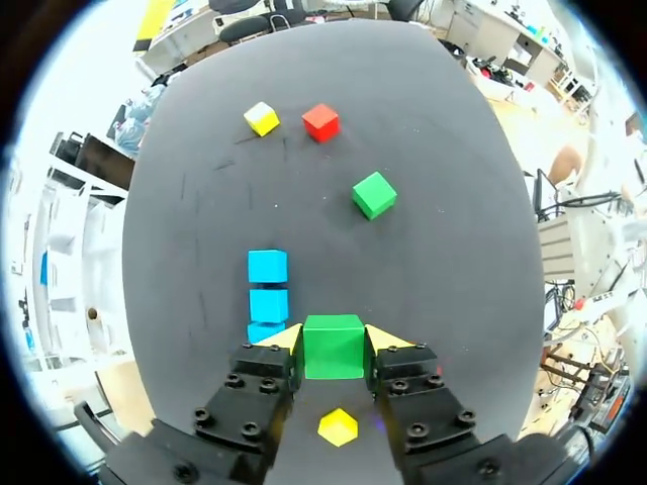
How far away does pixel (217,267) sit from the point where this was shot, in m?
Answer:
0.225 m
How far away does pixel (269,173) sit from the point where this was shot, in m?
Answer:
0.235 m
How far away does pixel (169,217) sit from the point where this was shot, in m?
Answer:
0.241 m
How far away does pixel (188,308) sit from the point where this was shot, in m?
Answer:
0.220 m
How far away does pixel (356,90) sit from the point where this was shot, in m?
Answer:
0.246 m
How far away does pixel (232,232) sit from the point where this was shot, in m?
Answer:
0.229 m
